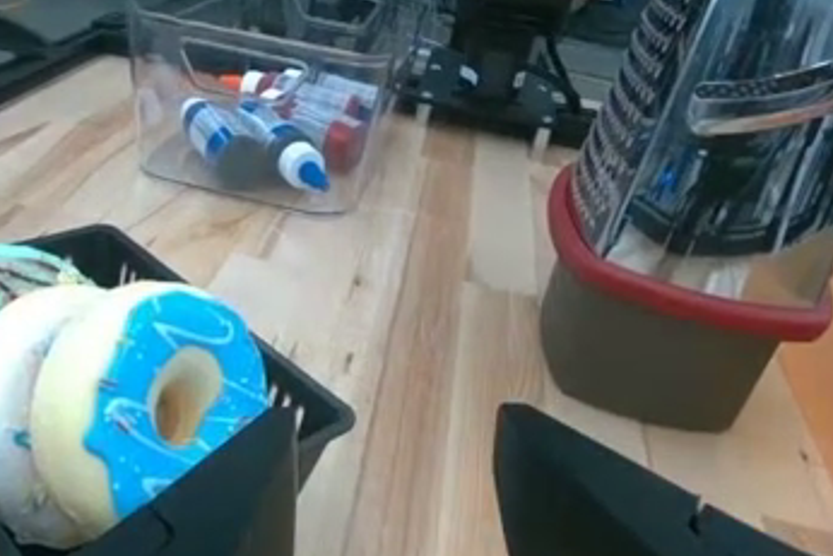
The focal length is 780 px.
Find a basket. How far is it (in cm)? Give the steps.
Position in the image: (285, 54)
Endpoints: (131, 56), (388, 107)
Apparent size = √((388 − 131)² + (107 − 56)²) = 262 px
Real size ≈ 16.0 cm
Distance = focal length × real size / apparent size = 780 × 16.0 / 262 = 47.6 cm
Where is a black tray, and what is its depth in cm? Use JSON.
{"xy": [97, 246], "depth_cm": 32.0}
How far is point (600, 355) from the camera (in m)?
0.353
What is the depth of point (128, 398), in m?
0.217
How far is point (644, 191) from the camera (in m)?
0.318
